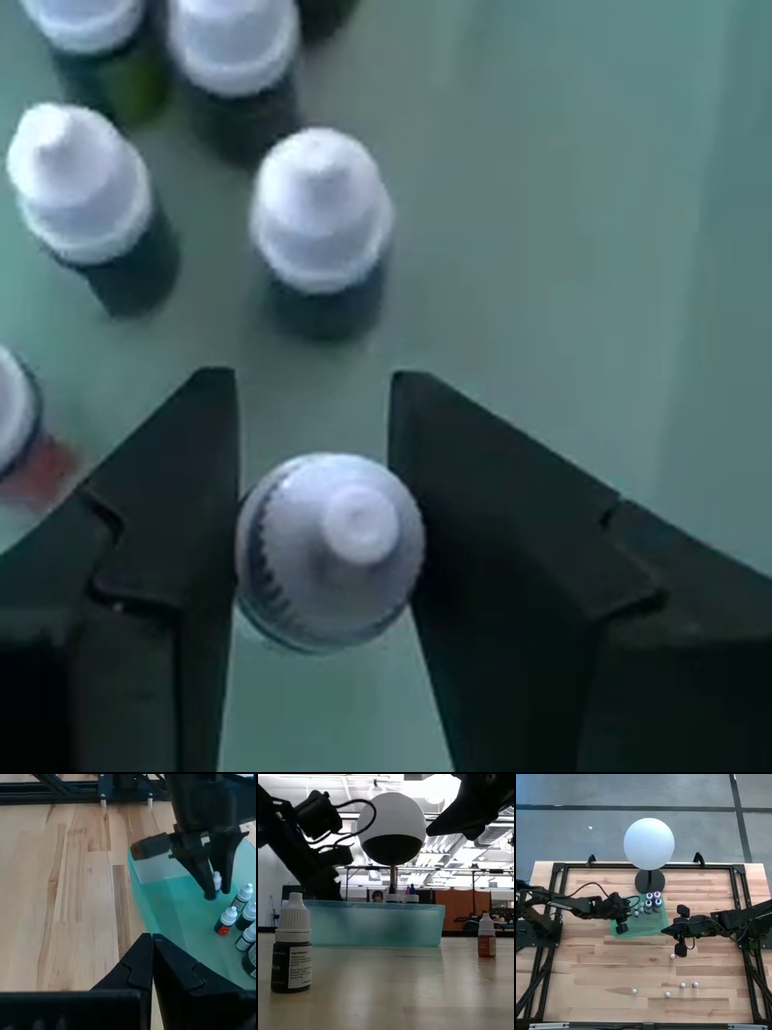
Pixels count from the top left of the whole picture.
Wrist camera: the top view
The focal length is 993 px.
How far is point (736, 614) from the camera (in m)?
0.059
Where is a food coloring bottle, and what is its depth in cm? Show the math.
Position in the image: (324, 557)
Edges: (330, 453), (330, 651)
Apparent size = 651 - 453 = 198 px
Real size ≈ 1.6 cm
Depth = focal length * real size / apparent size = 993 * 1.6 / 198 = 8.0 cm
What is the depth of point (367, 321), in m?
0.154
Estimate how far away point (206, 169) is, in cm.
16.9
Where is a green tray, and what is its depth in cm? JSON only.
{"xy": [694, 153], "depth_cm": 16.1}
